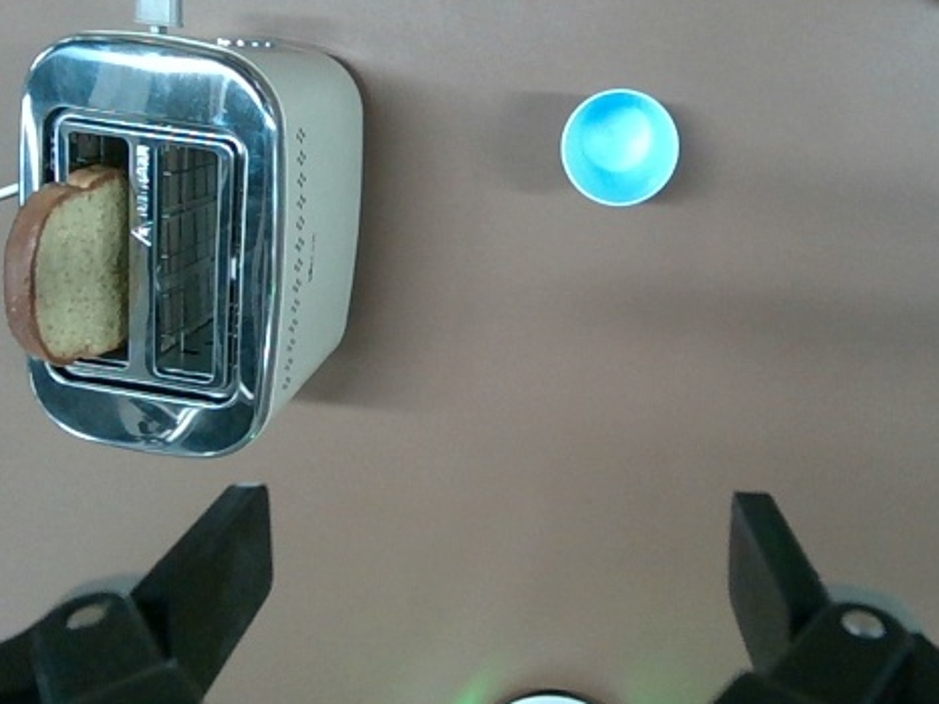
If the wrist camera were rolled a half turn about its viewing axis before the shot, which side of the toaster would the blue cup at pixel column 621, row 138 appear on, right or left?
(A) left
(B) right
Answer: (A)
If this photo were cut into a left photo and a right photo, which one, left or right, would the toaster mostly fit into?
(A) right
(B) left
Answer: (B)
